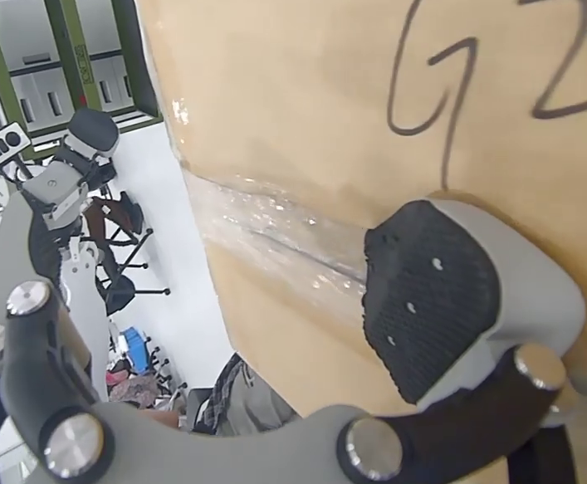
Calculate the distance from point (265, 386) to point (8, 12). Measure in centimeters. Approximately 162.0 centimetres.
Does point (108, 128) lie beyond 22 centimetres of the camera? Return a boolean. True
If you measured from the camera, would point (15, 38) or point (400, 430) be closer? Point (400, 430).
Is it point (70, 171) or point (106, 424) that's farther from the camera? Point (70, 171).
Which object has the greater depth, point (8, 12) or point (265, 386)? Point (8, 12).
